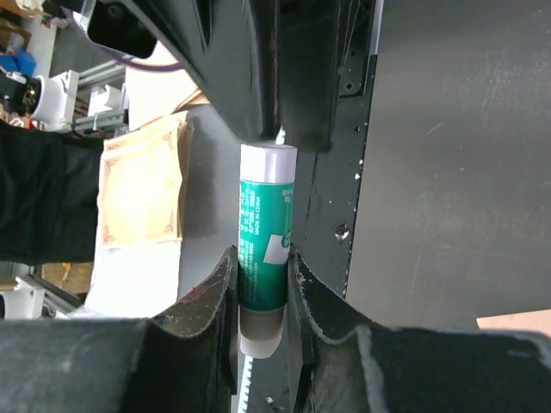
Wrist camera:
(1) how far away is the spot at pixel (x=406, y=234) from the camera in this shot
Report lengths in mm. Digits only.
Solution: 348
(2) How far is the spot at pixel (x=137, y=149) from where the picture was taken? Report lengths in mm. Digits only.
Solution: 633
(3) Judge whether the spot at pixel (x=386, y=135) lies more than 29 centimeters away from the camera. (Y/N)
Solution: Y.
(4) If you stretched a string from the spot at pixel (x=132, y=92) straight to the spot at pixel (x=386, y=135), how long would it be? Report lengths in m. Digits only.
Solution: 0.517
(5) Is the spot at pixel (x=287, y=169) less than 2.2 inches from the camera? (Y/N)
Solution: N.
